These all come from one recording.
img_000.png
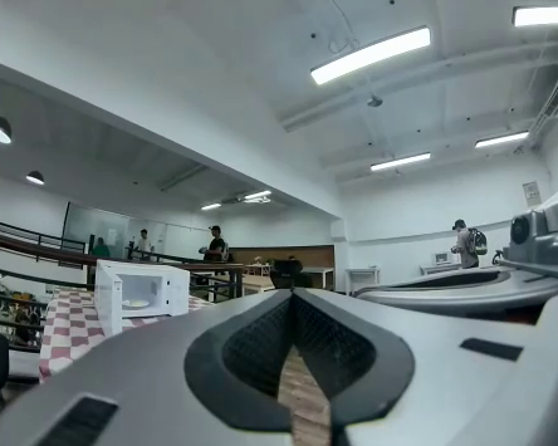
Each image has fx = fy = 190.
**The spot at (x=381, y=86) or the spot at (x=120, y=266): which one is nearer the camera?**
The spot at (x=120, y=266).

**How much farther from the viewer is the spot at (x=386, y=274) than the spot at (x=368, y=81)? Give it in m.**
2.67 m.

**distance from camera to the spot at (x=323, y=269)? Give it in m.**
5.08 m.

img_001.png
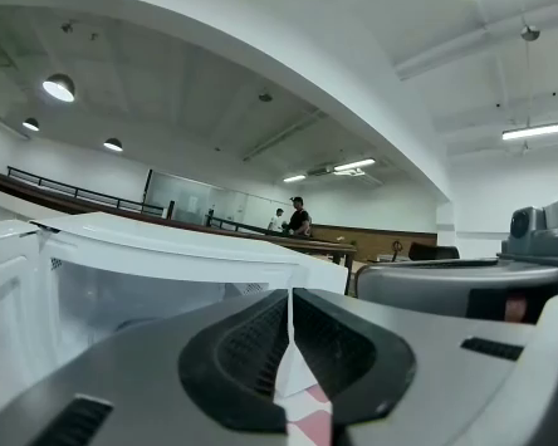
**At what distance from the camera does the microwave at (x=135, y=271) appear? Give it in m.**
0.18 m.

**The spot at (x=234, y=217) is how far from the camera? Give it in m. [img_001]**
5.97 m.

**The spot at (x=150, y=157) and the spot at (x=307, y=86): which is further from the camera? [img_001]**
The spot at (x=150, y=157).

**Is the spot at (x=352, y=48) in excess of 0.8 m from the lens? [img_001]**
Yes.

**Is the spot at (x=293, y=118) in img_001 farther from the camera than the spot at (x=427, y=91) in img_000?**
Yes.

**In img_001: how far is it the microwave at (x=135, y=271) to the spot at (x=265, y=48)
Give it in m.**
1.44 m.

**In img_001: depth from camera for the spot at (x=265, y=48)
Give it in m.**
0.95 m.

